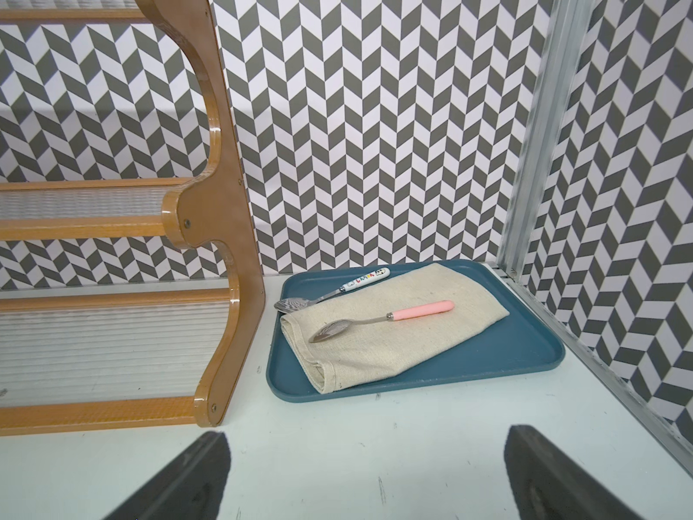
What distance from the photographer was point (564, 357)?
307 mm

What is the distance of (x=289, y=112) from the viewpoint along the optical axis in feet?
1.326

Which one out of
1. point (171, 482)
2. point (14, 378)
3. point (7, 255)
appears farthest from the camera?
point (7, 255)

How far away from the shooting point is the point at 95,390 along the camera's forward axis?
0.253m

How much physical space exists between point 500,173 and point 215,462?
519 millimetres

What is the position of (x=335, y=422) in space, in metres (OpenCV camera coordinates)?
(-0.010, 0.131, 0.248)

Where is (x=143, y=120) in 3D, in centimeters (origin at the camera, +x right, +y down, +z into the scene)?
(-27.4, -17.4, 38.5)

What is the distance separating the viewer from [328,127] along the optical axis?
0.423 m

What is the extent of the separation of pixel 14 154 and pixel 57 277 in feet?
0.657

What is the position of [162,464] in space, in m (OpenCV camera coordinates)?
(-0.142, 0.147, 0.215)

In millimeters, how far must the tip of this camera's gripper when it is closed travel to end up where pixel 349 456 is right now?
159

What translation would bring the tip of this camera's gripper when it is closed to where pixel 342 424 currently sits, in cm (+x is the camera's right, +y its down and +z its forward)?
(-0.5, 7.8, 15.2)

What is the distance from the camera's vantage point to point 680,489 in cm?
21.1

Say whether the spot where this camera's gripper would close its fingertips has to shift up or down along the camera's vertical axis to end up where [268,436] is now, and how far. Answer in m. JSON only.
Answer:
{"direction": "down", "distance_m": 0.084}

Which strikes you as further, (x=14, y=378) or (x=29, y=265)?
(x=29, y=265)

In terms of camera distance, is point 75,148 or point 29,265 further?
point 29,265

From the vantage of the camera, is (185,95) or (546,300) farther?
(546,300)

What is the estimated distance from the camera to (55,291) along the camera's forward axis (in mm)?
425

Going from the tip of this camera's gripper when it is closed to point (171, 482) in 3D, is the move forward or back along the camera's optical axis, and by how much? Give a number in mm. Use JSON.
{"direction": "back", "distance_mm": 29}

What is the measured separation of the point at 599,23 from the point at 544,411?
379mm

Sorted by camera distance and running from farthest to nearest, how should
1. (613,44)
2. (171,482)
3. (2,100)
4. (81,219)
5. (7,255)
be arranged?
1. (7,255)
2. (2,100)
3. (613,44)
4. (81,219)
5. (171,482)

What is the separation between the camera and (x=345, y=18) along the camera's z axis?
365mm

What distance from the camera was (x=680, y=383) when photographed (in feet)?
0.875

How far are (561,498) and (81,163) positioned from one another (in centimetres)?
56.3

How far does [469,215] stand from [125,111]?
1.737 ft

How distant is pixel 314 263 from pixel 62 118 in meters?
0.393

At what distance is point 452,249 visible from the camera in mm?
532
